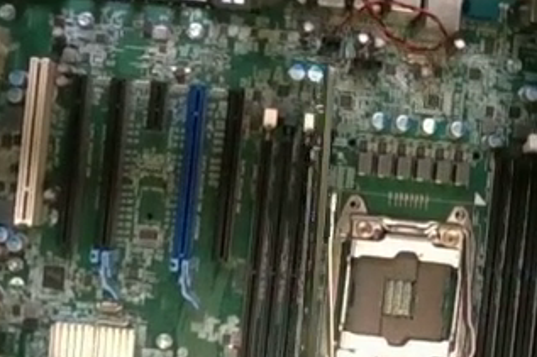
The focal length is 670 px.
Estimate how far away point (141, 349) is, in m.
0.352
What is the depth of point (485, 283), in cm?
34.9
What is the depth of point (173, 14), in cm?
35.2
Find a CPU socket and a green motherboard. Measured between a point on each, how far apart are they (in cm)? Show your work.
CPU socket: at (397, 271), depth: about 35.0 cm
Green motherboard: at (190, 144), depth: about 34.4 cm
Offset across the image: about 12.6 cm
Depth offset = 35.0 - 34.4 = 0.6 cm
Straight-line distance = sqrt(offset across the image^2 + depth offset^2) = sqrt(12.6^2 + 0.6^2) = 12.6 cm
